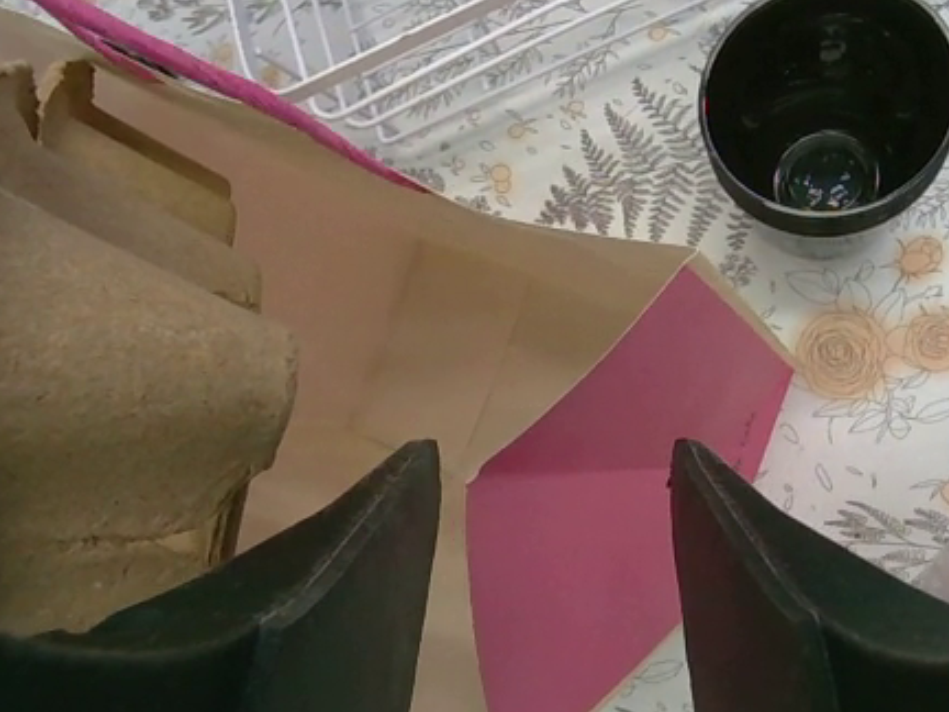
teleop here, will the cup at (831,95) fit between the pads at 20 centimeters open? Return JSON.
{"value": true}
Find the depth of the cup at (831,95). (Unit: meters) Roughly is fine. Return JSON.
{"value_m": 0.36}
